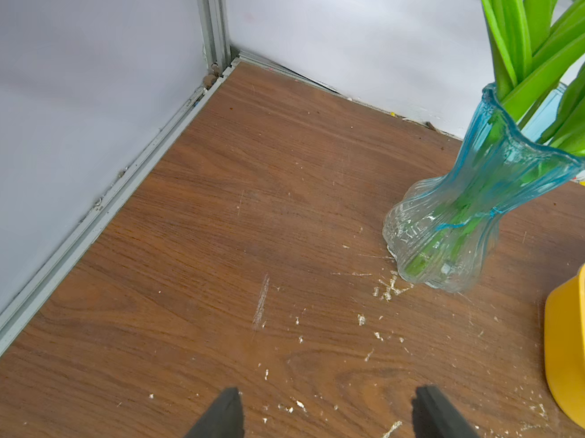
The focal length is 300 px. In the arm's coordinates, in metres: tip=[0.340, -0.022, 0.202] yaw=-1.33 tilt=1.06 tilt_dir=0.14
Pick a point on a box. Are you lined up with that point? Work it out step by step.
Box: pixel (565, 339)
Spot straight below the gripper: (284, 426)
Error right in the picture ≈ 0.264 m
Error up in the picture ≈ 0.067 m
Picture right, in the arm's axes = (cos(yaw), sin(yaw)) = (cos(-1.33), sin(-1.33)) = (0.238, -0.971)
Picture up, in the arm's axes = (-sin(yaw), cos(yaw)) = (0.971, 0.238)
Move = error right * picture right + error up * picture up = 0.264 * (0.238, -0.971) + 0.067 * (0.971, 0.238) = (0.128, -0.240) m
New position = tip + move = (0.340, -0.022) + (0.128, -0.240) = (0.468, -0.262) m
Distance to move = sqrt(0.128^2 + (-0.240)^2) = 0.272 m
Lined up (within 0.02 m)? 0.272 >= 0.02, so no
